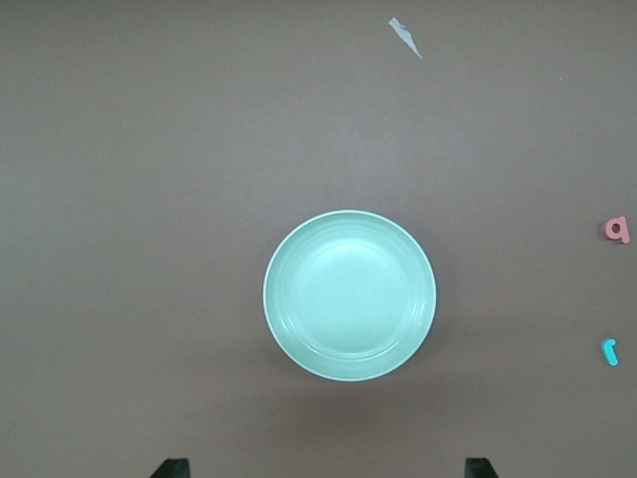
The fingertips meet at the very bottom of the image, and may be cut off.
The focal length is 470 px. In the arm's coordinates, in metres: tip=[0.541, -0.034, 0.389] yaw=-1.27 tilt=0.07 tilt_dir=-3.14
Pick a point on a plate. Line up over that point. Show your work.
Plate: pixel (350, 290)
Where the gripper would land: (356, 295)
Gap right in the picture ~ -0.007 m
Gap up in the picture ~ 0.006 m
Picture right, in the arm's axes = (cos(yaw), sin(yaw)) = (cos(-1.27), sin(-1.27)) = (0.296, -0.955)
Picture up, in the arm's axes = (-sin(yaw), cos(yaw)) = (0.955, 0.296)
Move = gap right * picture right + gap up * picture up = -0.007 * (0.296, -0.955) + 0.006 * (0.955, 0.296) = (0.004, 0.008) m
Target = tip + move = (0.541, -0.034) + (0.004, 0.008) = (0.545, -0.026) m
Length of the move = sqrt(0.004**2 + 0.008**2) = 0.009 m
Lined up before the move (within 0.02 m)? 0.009 < 0.02, so yes
